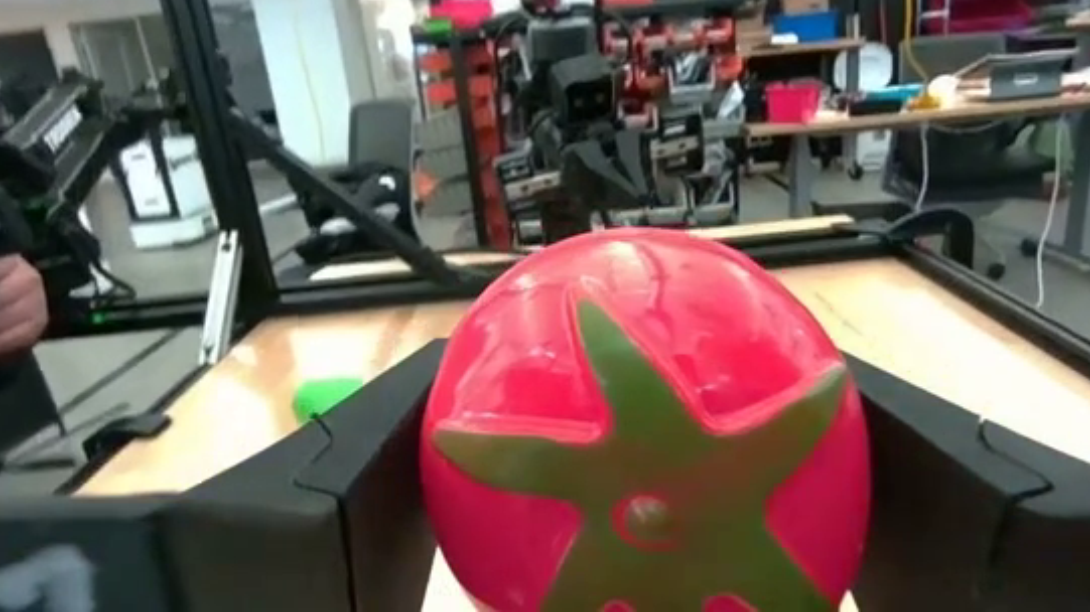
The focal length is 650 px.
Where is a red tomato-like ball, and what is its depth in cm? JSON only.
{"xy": [641, 425], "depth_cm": 6.5}
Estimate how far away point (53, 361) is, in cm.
283.0
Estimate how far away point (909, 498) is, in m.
0.07
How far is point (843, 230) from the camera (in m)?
0.77
